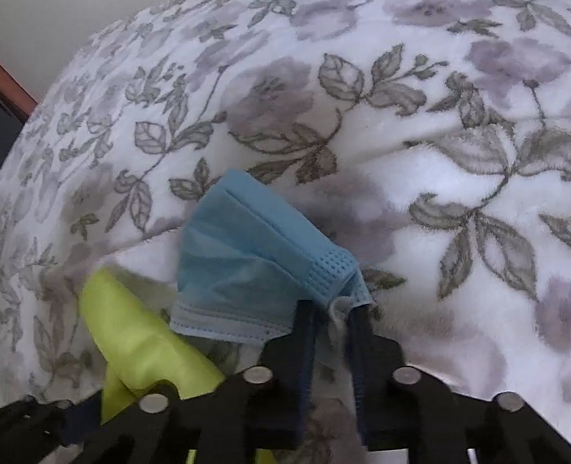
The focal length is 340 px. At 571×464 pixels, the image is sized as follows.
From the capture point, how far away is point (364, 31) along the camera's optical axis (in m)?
0.194

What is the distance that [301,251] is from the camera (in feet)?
0.389

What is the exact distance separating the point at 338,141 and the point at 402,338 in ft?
0.328

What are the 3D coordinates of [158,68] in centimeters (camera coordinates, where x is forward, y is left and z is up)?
(27.9, 12.5, 15.3)

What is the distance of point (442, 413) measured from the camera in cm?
6.1

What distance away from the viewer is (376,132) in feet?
0.521

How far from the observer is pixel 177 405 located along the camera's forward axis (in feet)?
0.236

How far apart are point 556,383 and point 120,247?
240 millimetres

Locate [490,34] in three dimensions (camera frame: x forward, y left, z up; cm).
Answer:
(15.5, -12.4, 12.4)

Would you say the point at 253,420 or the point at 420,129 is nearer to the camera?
the point at 253,420

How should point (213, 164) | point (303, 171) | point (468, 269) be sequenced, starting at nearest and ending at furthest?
point (468, 269)
point (303, 171)
point (213, 164)

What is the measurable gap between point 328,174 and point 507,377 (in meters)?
0.112

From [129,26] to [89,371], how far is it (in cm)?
45.2

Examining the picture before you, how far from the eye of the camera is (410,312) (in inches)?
4.79

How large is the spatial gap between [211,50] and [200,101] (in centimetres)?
6.6

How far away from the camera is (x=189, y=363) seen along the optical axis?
0.131m

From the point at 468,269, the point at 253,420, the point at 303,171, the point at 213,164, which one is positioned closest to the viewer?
the point at 253,420

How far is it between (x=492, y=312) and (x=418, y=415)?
0.222 feet

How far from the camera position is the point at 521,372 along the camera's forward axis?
0.095m

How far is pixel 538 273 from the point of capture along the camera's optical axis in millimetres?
105

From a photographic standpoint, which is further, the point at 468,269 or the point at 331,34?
the point at 331,34

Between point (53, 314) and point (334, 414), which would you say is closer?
point (334, 414)

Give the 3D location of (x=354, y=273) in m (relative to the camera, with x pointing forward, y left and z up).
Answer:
(0.116, -0.024, -0.014)
